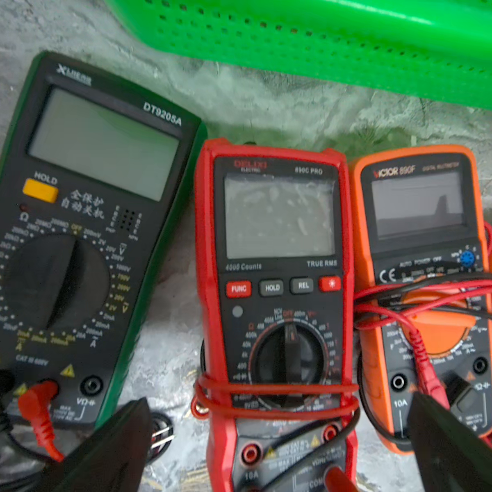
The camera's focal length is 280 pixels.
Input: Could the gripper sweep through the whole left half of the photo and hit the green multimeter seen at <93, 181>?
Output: Yes
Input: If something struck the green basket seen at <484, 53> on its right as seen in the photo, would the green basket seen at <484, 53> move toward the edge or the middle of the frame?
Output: The middle
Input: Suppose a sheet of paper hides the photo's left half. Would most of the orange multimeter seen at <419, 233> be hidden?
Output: No
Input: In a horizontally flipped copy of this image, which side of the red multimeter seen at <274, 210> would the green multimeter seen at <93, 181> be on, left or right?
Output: Right
